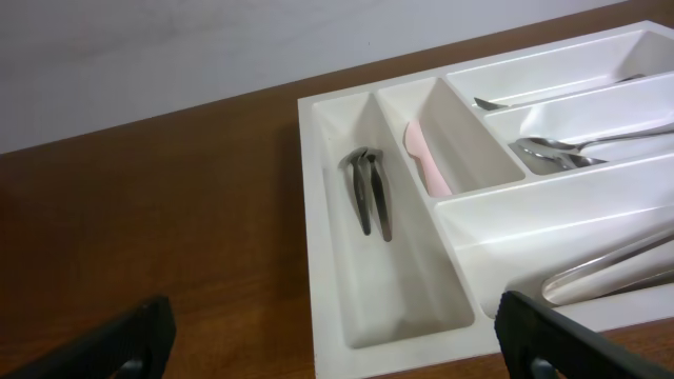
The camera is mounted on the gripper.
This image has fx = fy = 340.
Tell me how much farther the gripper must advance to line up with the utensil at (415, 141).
Looks like 304 mm.
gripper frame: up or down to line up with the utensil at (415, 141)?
Move the gripper down.
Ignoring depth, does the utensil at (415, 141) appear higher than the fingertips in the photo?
Yes.
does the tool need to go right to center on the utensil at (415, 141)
Yes
